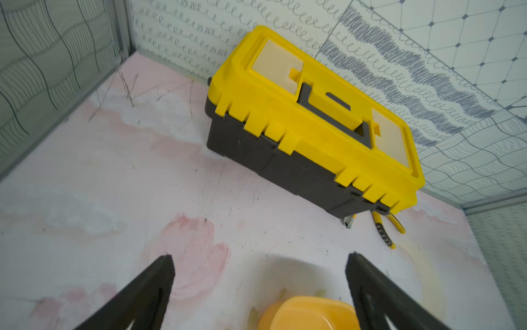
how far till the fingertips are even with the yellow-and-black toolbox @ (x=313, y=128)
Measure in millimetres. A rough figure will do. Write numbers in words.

one hundred seventy-three millimetres

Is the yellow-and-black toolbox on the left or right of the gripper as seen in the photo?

right

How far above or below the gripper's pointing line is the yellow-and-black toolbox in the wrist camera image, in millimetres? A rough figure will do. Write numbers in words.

fifteen millimetres up

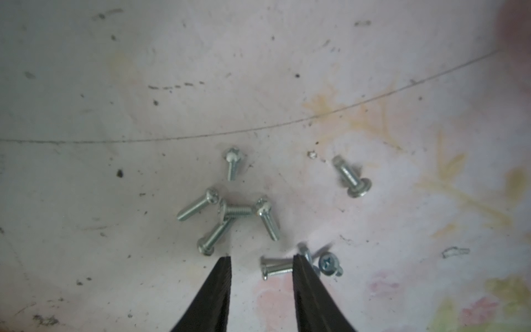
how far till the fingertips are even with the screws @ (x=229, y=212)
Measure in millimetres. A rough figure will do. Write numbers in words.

seven millimetres

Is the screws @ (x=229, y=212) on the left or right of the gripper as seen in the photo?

left

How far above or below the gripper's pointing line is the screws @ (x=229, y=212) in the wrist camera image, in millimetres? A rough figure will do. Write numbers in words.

twenty-seven millimetres up

